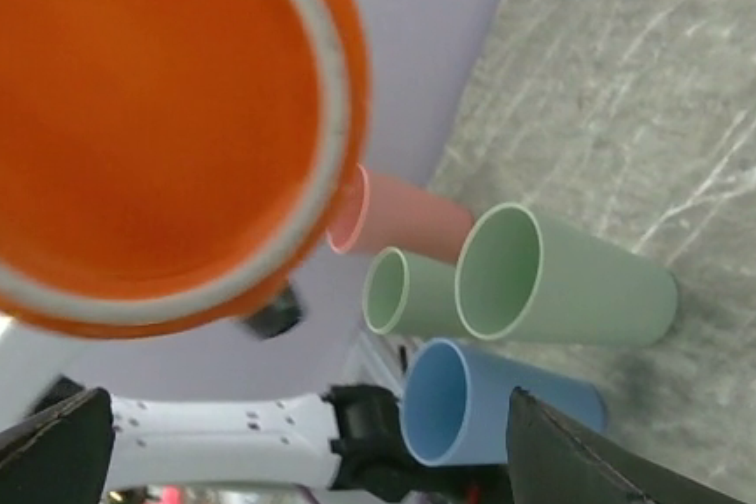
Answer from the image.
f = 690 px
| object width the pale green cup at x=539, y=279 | 3 inches |
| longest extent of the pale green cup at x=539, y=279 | 6 inches |
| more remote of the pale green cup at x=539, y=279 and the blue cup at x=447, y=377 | the blue cup |
